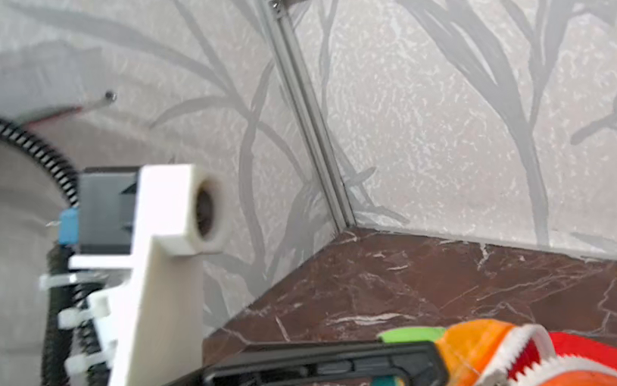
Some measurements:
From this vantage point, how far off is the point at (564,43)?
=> 0.532 meters
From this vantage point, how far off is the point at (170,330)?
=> 0.202 meters
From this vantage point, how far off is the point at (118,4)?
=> 0.736 meters
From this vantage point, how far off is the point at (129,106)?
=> 0.749 meters
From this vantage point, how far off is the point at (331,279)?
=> 0.754 meters
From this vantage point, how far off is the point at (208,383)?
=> 0.177 meters
